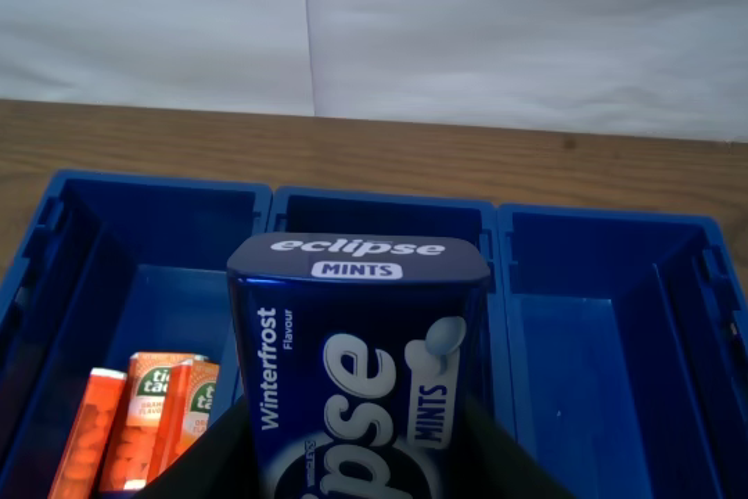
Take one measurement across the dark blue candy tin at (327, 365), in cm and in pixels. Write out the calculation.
Physical size ≈ 3.4 cm
Edges: (240, 365), (474, 365)
Size in the image = 474 − 240 = 234 px
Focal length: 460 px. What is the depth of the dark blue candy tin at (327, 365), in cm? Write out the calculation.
Distance = focal length × physical size / size in the image = 460 × 3.4 / 234 = 6.7 cm
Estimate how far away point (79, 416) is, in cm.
19.4
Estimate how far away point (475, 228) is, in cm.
20.8
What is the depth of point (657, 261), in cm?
22.5
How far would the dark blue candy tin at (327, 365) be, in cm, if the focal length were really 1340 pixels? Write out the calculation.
Distance = focal length × physical size / size in the image = 1340 × 3.4 / 234 = 19.5 cm
